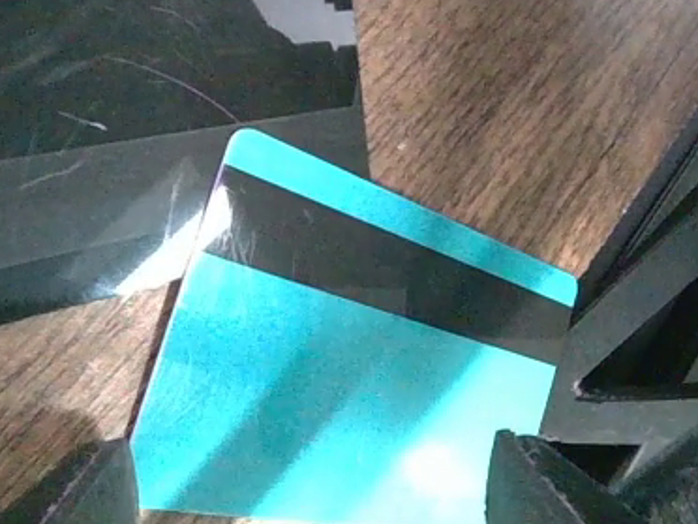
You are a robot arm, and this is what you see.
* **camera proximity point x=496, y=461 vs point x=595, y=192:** point x=496, y=461
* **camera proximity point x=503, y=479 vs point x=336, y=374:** point x=503, y=479
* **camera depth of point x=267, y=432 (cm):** 11.2
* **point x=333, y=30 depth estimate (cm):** 11.0
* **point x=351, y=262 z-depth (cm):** 11.8
